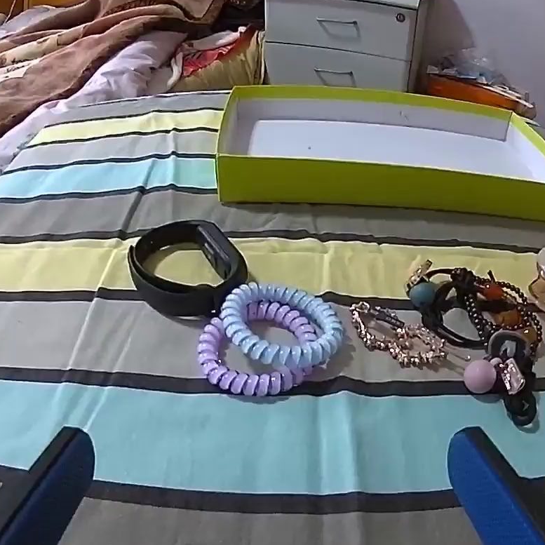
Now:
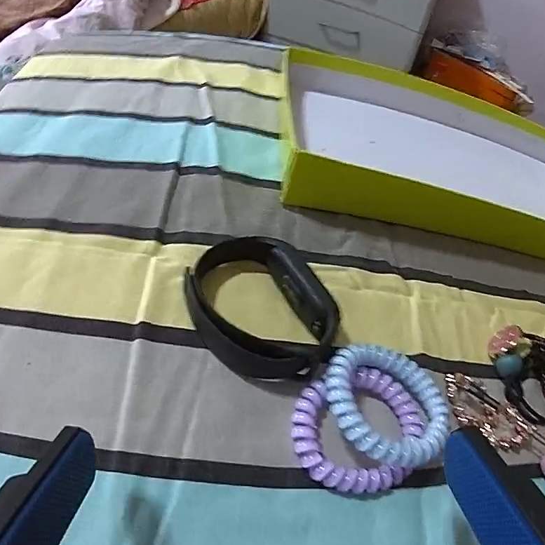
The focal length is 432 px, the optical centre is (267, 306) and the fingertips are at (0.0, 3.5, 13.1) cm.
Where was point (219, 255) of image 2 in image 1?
[157, 237]
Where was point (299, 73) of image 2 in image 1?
[247, 105]
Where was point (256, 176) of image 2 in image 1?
[204, 187]
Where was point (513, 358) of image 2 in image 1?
[424, 286]
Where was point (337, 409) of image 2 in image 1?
[231, 329]
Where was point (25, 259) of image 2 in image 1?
[25, 260]
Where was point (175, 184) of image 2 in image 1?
[138, 201]
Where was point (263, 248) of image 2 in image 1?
[191, 229]
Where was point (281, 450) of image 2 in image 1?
[191, 365]
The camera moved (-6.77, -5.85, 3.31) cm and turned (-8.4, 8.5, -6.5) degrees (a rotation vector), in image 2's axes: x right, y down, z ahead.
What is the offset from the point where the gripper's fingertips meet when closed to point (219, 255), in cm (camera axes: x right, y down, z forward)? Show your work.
Same point in image 1: (157, 237)
Lens distortion: small
Corrected for the turn = (157, 237) rotated by (8.4, -8.5, 6.5) degrees = (93, 147)
Disparity in x = 93 − 219 = -126 px
Pixels from centre = 93 − 267 = -174 px
Depth = (focal length × move right − pixels from centre × move ahead) / disparity = (432 × (-6.77) − (-174) × 3.31) / (-126) = (-2924.64 − (-575.94)) / (-126) = -2348.7 / (-126) = 18.6 cm
Right of the camera = (x − centre x) × depth / focal length = (219 − 267) × 18.6 / 432 = -2.1 cm
Down from the camera = (y − centre y) × depth / focal length = (255 − 306) × 18.6 / 432 = -2.2 cm
Offset = (right, down, depth) − fingertips = (-2.1, -2.2, 18.6) − (0.0, 3.5, 13.1) = (-2.1, -5.7, 5.5) cm
Would closing now pinch that exact spot? no
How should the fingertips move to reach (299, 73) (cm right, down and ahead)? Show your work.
Same point in image 1: (247, 105)
Lens distortion: large, but it mostly cancels out here
Corrected for the turn = (247, 105) rotated by (8.4, -8.5, 6.5) degrees = (207, 13)
Disparity in x = 207 − 299 = -92 px
Pixels from centre = 207 − 267 = -60 px
Depth = (focal length × move right − pixels from centre × move ahead) / disparity = (432 × (-6.77) − (-60) × 3.31) / (-92) = (-2924.64 − (-198.6)) / (-92) = -2726.04 / (-92) = 29.6 cm
Right of the camera ≈ 2.4 cm
Down from the camera ≈ -17.9 cm
Offset = (right, down, depth) − fingertips = (2.4, -17.9, 29.6) − (0.0, 3.5, 13.1) = (2.4, -21.4, 16.5) cm
Would closing now pinch that exact spot? no
